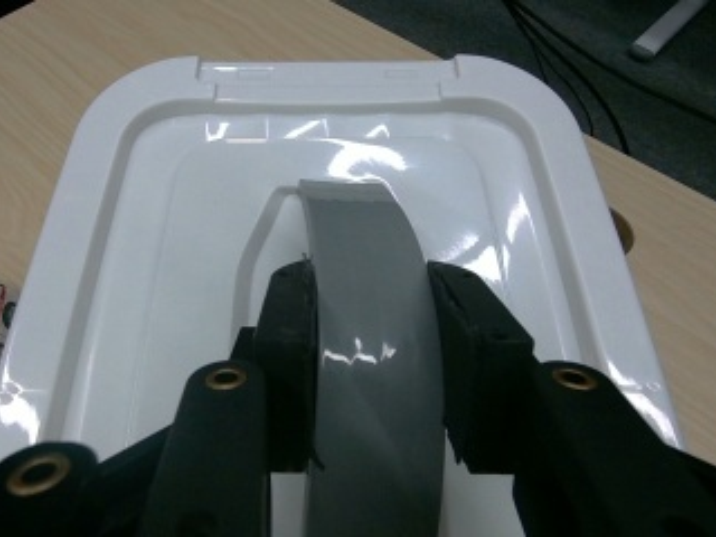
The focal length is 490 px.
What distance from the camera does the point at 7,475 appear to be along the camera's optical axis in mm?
58

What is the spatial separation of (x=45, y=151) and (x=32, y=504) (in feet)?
1.297

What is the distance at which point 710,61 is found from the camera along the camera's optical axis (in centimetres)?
149.3

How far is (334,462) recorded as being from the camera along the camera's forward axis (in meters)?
0.090

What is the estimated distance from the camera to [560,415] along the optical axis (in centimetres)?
6.9

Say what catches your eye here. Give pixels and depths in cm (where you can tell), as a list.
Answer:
- grey handle (363, 291): 11.1 cm
- white lid (133, 224)

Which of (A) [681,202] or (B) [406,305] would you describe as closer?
(B) [406,305]

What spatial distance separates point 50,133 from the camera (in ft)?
1.235

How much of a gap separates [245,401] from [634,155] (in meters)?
1.450

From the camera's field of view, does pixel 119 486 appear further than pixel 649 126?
No

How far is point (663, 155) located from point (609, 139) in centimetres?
13.6

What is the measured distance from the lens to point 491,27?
1.506 meters

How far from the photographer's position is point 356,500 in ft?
0.291

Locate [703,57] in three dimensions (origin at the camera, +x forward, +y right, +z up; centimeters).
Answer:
(149.9, 102.3, 62.8)

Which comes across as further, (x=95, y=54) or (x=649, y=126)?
(x=649, y=126)

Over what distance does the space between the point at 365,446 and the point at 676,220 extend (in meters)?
0.379

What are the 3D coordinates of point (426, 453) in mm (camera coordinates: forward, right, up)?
(92, 13, -35)

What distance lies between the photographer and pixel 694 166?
1.279 meters
